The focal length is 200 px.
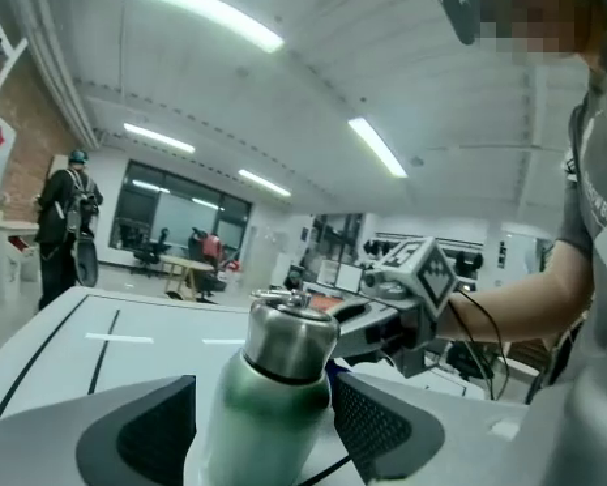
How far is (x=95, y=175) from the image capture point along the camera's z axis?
2.865 meters

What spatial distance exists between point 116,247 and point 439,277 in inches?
204.75

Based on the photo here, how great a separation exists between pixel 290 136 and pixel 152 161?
332.6cm

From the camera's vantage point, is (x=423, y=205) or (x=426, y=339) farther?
(x=423, y=205)

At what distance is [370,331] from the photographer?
18.3 cm

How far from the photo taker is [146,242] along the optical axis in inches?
144.08

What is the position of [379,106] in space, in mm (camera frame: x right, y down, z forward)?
(869, -1526, 2031)

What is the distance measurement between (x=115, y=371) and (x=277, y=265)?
5.547 meters

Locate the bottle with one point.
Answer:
(260, 417)

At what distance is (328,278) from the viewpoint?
10.592 ft

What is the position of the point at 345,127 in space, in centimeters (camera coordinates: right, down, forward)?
(58.1, -153.9, 253.9)

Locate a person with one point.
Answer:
[68,220]

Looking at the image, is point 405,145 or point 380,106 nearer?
point 380,106

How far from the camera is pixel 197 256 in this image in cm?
254.9

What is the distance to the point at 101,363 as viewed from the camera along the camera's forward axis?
123 mm

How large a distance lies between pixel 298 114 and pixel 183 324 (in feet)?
9.374

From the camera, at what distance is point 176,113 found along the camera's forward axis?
2541 mm

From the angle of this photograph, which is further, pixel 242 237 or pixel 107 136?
pixel 242 237

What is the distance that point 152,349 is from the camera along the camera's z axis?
198 millimetres
